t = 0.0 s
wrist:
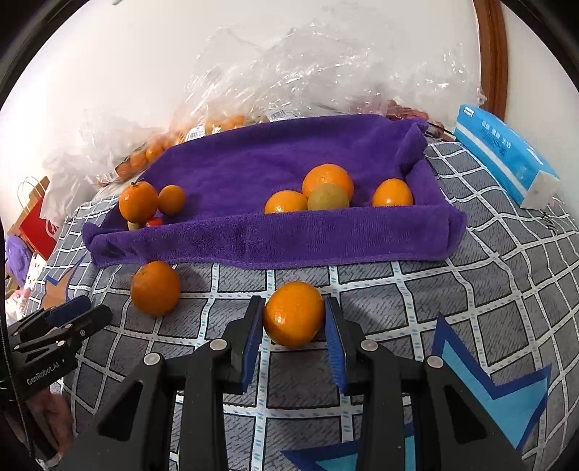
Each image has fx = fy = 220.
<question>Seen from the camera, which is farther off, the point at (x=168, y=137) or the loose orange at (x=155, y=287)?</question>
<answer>point at (x=168, y=137)</answer>
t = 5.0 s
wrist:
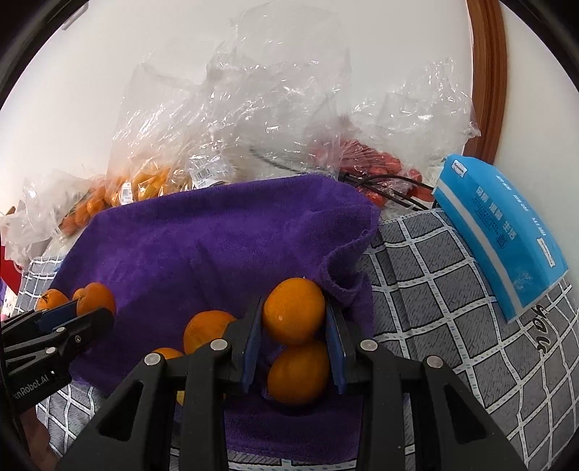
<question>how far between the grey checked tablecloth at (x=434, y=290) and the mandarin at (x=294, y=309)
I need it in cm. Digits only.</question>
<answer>11.7</answer>
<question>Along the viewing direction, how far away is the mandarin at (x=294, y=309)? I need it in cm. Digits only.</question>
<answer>10.2</answer>
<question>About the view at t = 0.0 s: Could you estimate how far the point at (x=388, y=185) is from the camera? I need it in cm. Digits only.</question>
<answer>15.1</answer>
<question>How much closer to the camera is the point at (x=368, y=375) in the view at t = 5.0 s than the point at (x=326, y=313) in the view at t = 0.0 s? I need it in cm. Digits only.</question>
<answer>4.3</answer>
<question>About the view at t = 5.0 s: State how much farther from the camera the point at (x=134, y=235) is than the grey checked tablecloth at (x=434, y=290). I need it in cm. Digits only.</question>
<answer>8.3</answer>
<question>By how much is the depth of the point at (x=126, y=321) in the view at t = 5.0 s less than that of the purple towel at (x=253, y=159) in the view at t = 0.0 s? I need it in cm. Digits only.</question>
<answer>11.9</answer>
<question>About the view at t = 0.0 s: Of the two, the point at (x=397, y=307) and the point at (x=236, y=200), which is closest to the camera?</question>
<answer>point at (x=397, y=307)</answer>
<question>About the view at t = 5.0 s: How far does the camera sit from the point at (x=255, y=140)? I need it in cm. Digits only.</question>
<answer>21.3</answer>
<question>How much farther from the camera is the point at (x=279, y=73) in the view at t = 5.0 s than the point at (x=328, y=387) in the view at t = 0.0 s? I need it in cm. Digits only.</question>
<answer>5.8</answer>
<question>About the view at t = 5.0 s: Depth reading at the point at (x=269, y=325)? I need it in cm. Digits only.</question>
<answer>10.3</answer>
